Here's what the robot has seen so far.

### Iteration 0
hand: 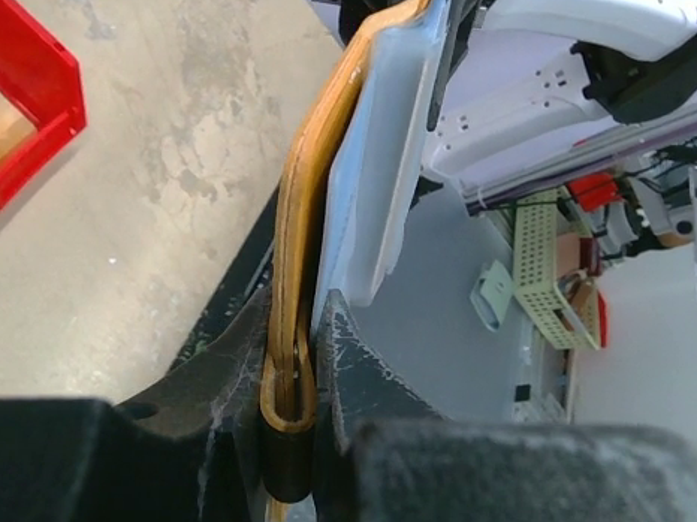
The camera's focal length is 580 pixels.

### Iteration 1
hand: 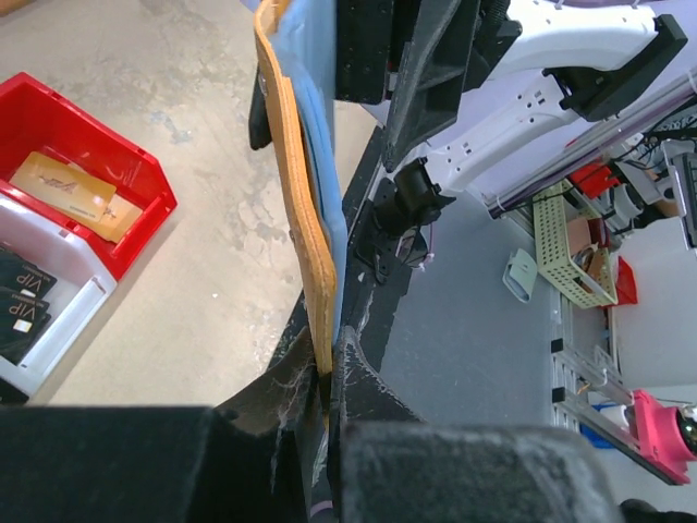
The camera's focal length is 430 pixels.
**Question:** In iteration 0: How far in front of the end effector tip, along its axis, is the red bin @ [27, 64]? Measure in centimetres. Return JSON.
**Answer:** {"result_cm": 29.9}

